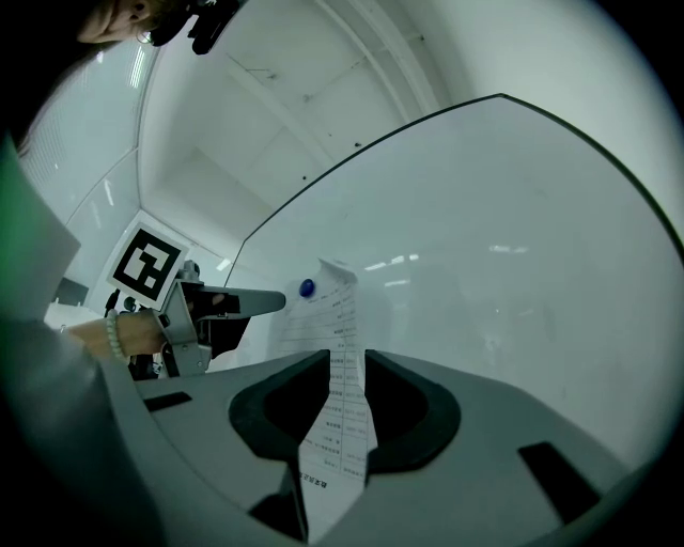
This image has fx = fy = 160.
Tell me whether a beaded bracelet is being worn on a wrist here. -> Yes, there is a pale beaded bracelet on the wrist at the left.
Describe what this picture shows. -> A gripper with dark fingertips is in front of a whiteboard where a printed sheet of paper is held by a blue magnet, while another gripper with a square black-and-white marker is at the left beside a person's wrist.
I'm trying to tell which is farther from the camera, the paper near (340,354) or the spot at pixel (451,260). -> the paper near (340,354)
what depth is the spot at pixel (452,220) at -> 5.9 inches
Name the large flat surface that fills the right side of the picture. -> A whiteboard
